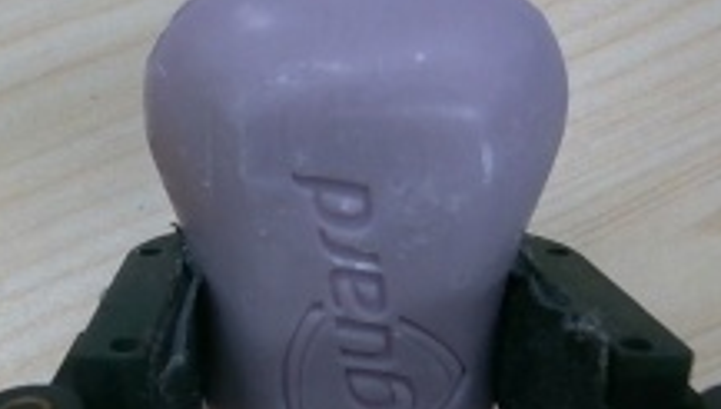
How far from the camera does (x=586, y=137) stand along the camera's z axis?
0.606ft

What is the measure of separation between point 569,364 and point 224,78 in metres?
0.048

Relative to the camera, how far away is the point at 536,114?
8.3 cm

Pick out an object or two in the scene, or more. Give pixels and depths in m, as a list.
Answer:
- purple soap bar [357, 320]: 0.083 m

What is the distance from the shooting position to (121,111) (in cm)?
16.8

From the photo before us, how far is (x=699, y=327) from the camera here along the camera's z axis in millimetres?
174

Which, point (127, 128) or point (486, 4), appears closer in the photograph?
point (486, 4)

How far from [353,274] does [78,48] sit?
12.1 cm

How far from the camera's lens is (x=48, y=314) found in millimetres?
152

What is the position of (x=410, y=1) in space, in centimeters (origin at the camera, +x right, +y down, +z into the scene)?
(0.5, -2.3, 8.3)

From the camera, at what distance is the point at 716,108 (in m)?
0.192

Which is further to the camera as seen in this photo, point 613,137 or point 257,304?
point 613,137

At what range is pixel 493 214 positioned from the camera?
0.273 feet

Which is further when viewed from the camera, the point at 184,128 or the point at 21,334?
the point at 21,334

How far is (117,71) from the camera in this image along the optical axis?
0.171 meters

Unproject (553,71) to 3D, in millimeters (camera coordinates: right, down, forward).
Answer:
(22, -15, 86)

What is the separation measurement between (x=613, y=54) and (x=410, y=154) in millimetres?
132
